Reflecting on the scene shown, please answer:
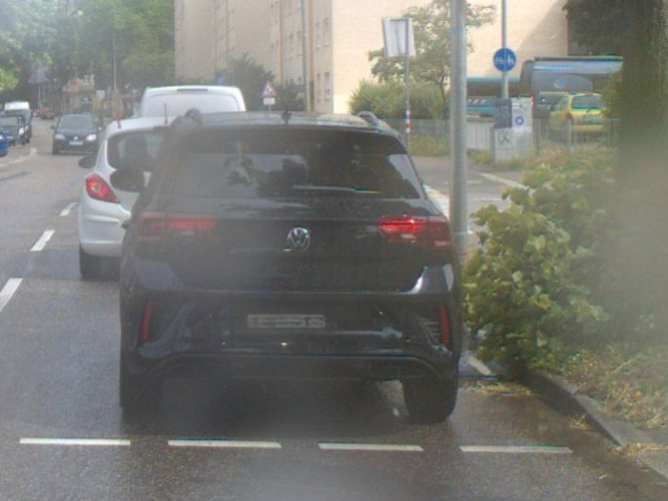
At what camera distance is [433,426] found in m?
8.15

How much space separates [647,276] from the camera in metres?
9.75

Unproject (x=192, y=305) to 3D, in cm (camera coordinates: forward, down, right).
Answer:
(793, 26, -70)

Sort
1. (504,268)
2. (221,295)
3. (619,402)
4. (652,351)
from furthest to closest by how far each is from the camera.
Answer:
(504,268)
(652,351)
(619,402)
(221,295)

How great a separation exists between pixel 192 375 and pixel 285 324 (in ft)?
1.69

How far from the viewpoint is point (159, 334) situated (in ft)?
26.2

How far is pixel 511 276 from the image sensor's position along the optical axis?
9.99 m

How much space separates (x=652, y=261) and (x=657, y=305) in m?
0.26

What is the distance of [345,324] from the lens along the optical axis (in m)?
7.90

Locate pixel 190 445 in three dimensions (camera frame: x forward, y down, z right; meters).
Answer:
(7.79, 0.89, -0.69)

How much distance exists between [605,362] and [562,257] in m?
0.78

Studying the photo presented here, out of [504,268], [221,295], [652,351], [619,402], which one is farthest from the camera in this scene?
[504,268]

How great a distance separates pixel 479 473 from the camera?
309 inches

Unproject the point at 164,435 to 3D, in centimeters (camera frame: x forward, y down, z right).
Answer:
(792, 86, -83)

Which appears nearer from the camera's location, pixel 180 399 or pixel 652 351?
pixel 180 399

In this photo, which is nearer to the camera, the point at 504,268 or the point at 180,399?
the point at 180,399

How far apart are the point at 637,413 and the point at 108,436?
265 centimetres

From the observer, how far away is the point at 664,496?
9.76m

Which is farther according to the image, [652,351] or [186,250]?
[652,351]

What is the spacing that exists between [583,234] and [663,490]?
1.51 metres

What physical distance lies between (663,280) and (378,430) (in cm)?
263

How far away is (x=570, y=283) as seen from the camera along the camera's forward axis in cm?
991

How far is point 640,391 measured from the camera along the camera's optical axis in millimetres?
8786
